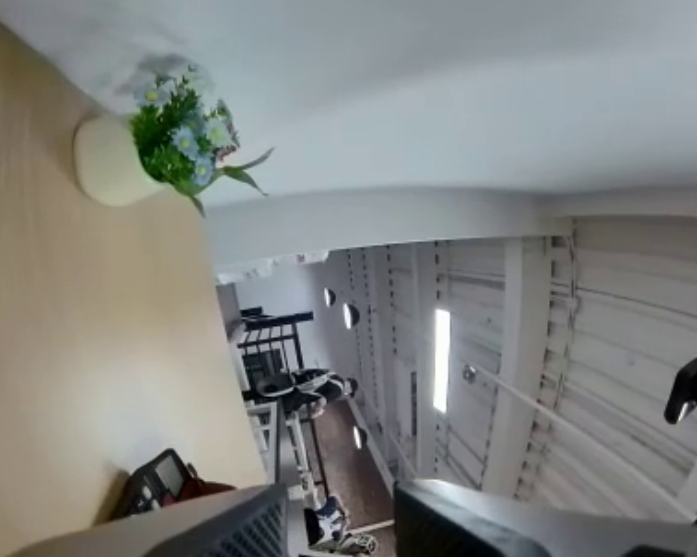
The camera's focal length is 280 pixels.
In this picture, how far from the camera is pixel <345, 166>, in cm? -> 95.8 centimeters
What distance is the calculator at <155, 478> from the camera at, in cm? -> 22.1 centimeters
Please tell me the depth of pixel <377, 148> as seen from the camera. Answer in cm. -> 79.4 centimeters
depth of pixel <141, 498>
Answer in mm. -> 191 millimeters
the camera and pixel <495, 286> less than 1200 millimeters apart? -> No
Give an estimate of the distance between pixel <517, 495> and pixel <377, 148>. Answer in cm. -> 373.0 centimeters
